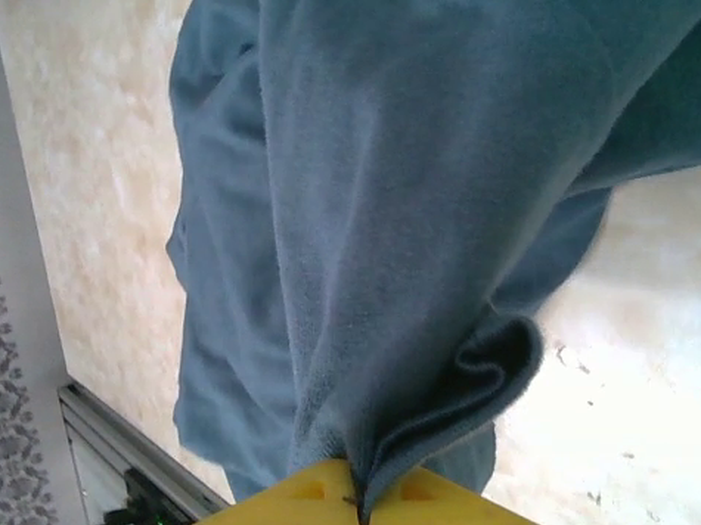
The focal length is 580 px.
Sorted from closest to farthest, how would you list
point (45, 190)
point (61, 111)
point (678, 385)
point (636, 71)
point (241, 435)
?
point (636, 71), point (678, 385), point (241, 435), point (61, 111), point (45, 190)

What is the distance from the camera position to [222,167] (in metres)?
0.220

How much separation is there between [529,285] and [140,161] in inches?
12.30

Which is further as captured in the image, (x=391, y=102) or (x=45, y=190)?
(x=45, y=190)

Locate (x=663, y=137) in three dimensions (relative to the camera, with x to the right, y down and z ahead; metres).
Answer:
(0.075, -0.030, 0.138)

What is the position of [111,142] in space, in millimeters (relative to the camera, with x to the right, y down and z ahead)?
(-180, -91, 442)

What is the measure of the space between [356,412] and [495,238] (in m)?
0.034

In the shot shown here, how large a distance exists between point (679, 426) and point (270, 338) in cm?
14.5

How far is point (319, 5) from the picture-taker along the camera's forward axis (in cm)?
12.9

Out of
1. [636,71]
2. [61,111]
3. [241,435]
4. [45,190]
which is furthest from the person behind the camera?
[45,190]

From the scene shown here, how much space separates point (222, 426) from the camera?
0.275m

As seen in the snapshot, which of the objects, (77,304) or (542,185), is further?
(77,304)

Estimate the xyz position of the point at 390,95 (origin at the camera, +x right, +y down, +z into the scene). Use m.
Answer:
(0.007, -0.030, 0.104)

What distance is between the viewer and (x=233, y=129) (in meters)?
0.213

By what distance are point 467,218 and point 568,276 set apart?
112 mm

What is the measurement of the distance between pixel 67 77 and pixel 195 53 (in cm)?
27.4

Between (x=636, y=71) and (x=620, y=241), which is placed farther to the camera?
(x=620, y=241)

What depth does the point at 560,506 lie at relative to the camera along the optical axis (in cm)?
21.6

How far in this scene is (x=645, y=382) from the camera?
0.181m

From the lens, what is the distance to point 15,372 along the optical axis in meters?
0.707

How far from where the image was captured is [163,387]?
0.477 meters

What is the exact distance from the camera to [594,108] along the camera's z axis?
3.86 inches

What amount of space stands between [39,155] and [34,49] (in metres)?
0.105
